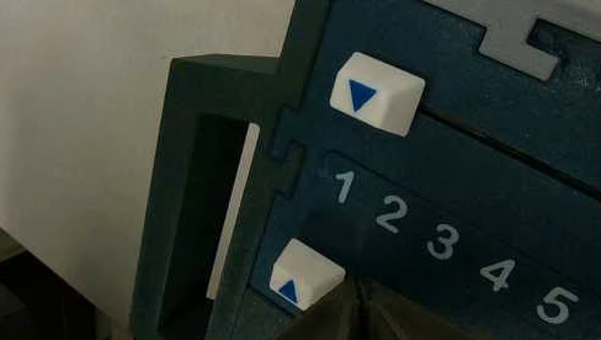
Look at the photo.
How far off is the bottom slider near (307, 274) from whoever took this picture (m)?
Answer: 0.139 meters.
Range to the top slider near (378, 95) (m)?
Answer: 0.111 meters.
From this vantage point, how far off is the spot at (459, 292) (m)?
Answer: 0.128 meters.
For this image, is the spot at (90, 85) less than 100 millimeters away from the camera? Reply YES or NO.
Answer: NO.
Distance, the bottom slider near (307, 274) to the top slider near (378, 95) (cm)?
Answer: 5.4 centimeters.
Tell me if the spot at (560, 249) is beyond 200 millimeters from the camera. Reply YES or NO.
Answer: NO.
